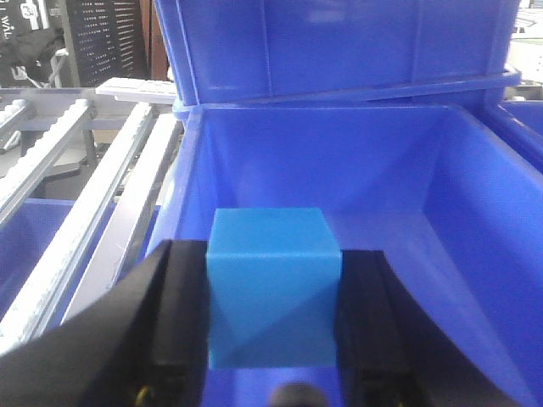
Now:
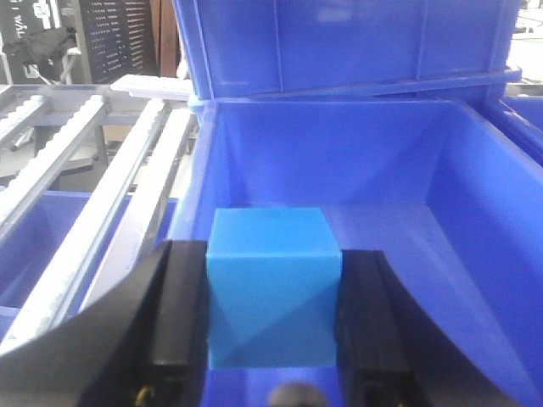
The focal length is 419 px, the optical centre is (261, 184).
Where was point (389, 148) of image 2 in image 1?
[383, 155]
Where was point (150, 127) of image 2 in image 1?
[136, 132]
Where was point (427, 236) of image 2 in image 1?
[424, 247]
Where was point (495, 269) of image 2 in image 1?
[496, 284]
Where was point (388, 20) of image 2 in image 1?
[382, 22]
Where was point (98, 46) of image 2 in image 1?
[86, 47]
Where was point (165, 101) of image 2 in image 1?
[152, 105]
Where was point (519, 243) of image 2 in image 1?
[523, 258]
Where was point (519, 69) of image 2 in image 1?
[518, 72]
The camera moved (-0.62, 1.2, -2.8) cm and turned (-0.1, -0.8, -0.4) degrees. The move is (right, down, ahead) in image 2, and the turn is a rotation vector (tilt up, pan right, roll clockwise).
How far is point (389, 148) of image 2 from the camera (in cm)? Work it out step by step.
Same point in image 1: (383, 155)
Lens distortion: small
Corrected for the turn = (383, 155) rotated by (0.1, 0.8, 0.4) degrees = (390, 155)
Shift in y = 155 - 148 = 7 px, too small to triangulate
Estimated depth ≈ 60.2 cm
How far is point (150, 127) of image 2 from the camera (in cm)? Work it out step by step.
Same point in image 1: (136, 132)
Lens distortion: small
Corrected for the turn = (136, 132) rotated by (0.1, 0.8, 0.4) degrees = (143, 131)
Shift in x = 143 - 150 = -7 px, too small to triangulate
Estimated depth ≈ 87.6 cm
